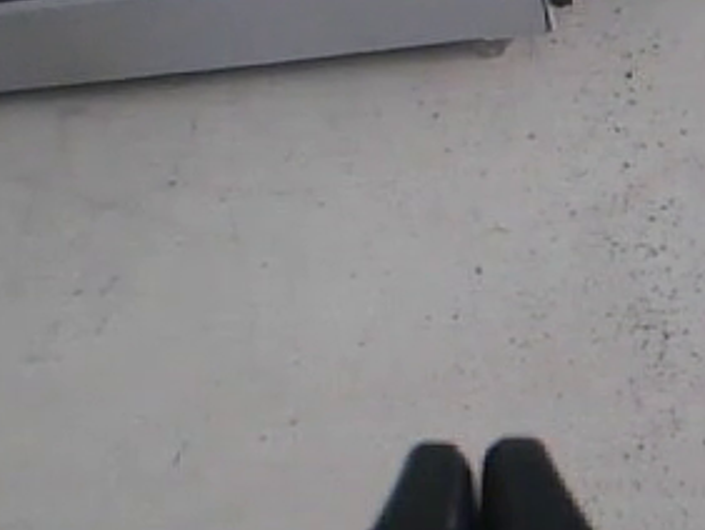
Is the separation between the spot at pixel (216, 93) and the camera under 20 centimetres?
no
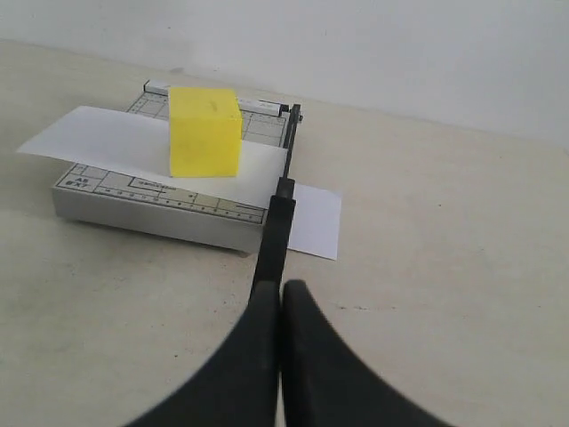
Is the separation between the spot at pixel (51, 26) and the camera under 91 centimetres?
yes
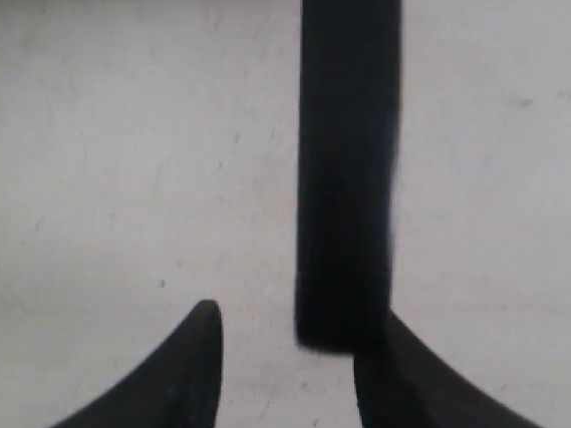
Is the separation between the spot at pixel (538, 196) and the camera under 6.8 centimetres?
no
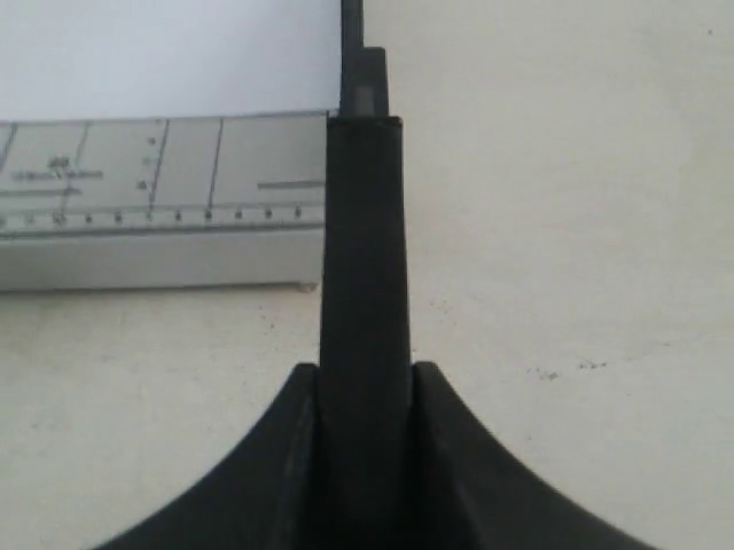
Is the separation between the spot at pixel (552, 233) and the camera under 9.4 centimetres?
no
